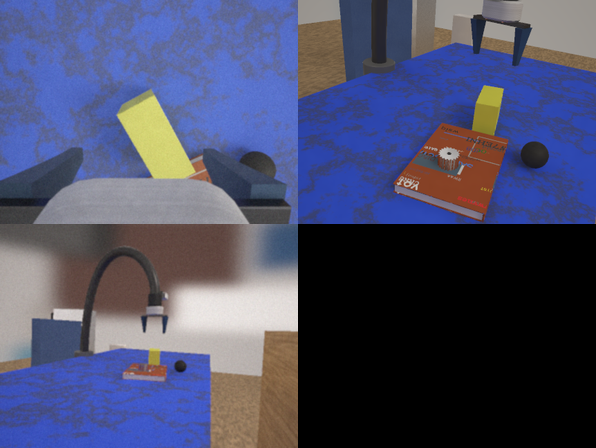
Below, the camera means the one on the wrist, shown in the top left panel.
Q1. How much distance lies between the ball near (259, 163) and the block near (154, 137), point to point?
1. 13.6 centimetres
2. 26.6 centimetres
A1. 1.

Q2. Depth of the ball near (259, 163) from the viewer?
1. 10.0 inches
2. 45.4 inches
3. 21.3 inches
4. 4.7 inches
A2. 1.

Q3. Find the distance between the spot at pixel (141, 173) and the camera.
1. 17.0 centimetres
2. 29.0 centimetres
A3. 2.

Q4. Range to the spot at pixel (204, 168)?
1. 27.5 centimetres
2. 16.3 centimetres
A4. 1.

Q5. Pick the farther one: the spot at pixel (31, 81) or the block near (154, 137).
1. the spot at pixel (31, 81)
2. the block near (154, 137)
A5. 1.

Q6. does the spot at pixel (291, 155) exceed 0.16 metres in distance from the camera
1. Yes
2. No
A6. 1.

